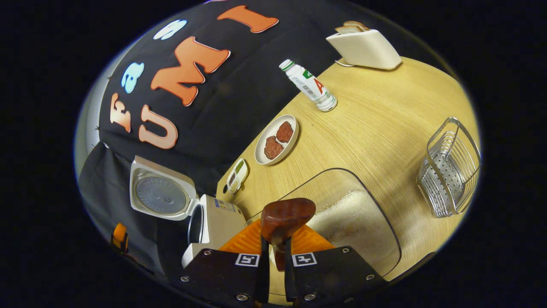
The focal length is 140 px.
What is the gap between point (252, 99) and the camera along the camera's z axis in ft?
1.962

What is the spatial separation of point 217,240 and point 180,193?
22.1cm

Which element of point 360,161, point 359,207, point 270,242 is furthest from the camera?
point 360,161

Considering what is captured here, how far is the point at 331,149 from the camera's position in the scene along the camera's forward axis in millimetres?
280

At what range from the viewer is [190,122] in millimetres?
599

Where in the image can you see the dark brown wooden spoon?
(284, 220)

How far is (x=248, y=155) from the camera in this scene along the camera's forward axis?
2.100 feet

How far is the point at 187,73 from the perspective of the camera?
0.422 metres

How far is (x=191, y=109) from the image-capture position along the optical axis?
559 mm

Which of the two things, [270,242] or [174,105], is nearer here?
[270,242]

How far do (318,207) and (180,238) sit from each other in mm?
964

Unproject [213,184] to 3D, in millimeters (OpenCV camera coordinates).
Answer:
(-439, 223, 901)

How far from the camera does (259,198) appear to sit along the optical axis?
402 millimetres

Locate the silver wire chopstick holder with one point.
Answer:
[451, 171]

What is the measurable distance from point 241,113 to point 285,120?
27.4 cm

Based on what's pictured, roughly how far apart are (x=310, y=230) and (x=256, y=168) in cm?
42.5

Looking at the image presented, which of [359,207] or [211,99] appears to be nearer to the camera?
[359,207]

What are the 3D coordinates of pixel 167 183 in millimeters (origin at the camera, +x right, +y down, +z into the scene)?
(-304, 86, 298)

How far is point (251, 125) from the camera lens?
696mm
